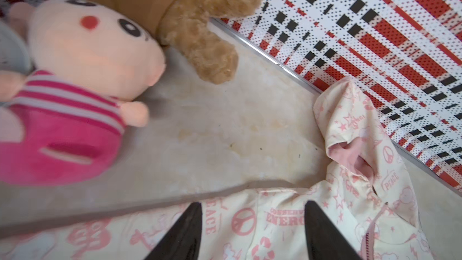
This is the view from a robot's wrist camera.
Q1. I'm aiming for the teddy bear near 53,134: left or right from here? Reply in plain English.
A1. Hmm, left.

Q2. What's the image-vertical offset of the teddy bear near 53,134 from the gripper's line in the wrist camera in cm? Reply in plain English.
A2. Estimate: 0.5 cm up.

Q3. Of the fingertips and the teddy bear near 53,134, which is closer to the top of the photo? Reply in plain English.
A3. The teddy bear near 53,134 is nearer the top of the photo than the fingertips.

